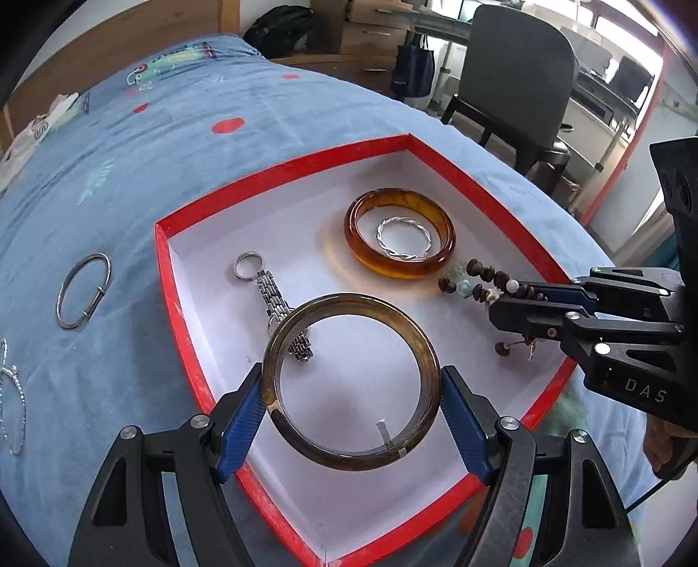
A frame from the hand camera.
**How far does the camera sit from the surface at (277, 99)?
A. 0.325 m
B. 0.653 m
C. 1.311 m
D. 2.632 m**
A. 0.325 m

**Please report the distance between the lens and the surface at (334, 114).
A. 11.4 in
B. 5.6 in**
A. 11.4 in

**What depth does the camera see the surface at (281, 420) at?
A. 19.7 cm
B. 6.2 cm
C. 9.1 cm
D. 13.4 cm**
C. 9.1 cm

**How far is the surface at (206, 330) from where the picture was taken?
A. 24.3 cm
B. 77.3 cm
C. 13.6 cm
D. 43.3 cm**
C. 13.6 cm

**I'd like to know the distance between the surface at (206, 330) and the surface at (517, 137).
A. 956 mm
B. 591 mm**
A. 956 mm

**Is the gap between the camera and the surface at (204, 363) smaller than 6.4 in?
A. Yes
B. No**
A. Yes

